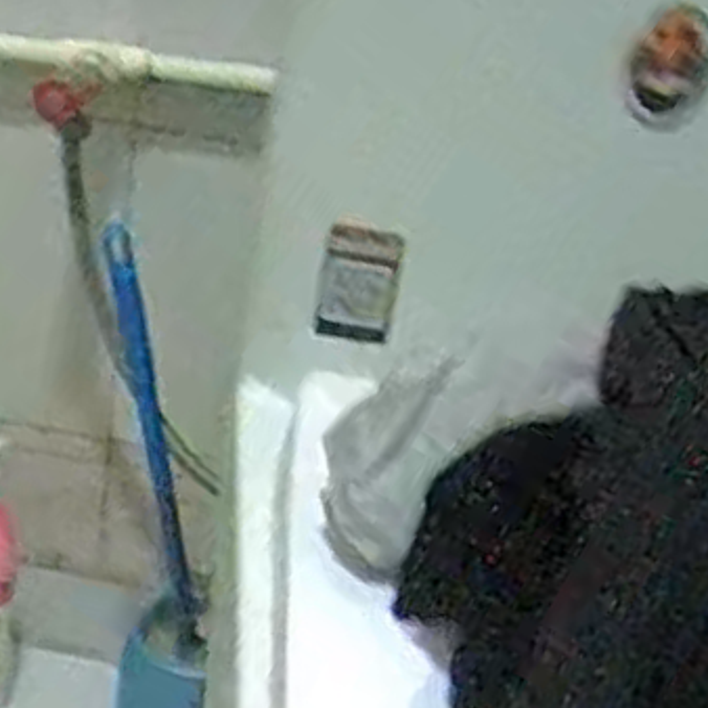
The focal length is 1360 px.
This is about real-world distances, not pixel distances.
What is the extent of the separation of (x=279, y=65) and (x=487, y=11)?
0.588 feet

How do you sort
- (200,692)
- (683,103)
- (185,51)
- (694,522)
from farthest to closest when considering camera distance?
1. (200,692)
2. (185,51)
3. (683,103)
4. (694,522)

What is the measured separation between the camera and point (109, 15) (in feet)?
2.93

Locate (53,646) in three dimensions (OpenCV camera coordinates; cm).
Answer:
(-24.0, 23.3, 109.1)

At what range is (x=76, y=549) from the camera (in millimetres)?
1073

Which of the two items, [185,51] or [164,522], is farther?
[164,522]

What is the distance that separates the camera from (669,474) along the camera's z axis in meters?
0.42

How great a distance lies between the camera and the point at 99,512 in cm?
105.1

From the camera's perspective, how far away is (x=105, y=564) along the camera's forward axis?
1061mm

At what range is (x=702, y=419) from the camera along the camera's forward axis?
43.2 cm

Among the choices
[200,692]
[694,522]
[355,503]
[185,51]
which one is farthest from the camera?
[200,692]

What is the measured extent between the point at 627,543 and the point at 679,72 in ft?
0.89

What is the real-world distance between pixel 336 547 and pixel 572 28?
0.961ft

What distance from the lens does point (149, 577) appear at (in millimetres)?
1037

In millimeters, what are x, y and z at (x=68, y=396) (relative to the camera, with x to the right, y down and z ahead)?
(-218, 33, 1032)

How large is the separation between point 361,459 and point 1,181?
1.702 feet

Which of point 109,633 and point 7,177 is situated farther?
point 109,633

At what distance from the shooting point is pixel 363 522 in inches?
19.42

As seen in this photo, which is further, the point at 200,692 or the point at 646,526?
the point at 200,692

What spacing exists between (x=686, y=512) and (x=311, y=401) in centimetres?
19.6

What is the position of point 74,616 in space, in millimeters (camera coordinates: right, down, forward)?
(-222, 209, 1085)

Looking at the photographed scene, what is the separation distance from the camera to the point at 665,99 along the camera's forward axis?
2.067ft

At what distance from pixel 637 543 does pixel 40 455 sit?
0.72 metres
